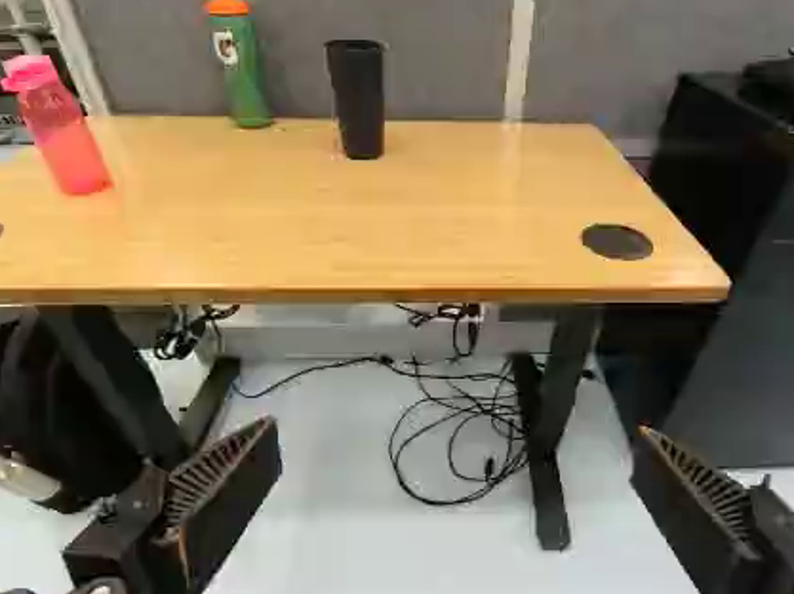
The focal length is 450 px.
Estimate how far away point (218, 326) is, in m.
1.263
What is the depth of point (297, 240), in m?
0.569
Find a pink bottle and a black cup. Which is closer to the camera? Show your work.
Pink bottle: at (50, 113), depth ≈ 57.0 cm
Black cup: at (355, 61), depth ≈ 67.8 cm
Comparison: 57.0 < 67.8
Answer: pink bottle
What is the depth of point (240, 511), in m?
0.153
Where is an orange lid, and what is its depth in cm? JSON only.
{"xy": [223, 4], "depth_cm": 75.7}
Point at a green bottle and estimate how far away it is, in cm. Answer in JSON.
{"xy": [237, 48], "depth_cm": 79.2}
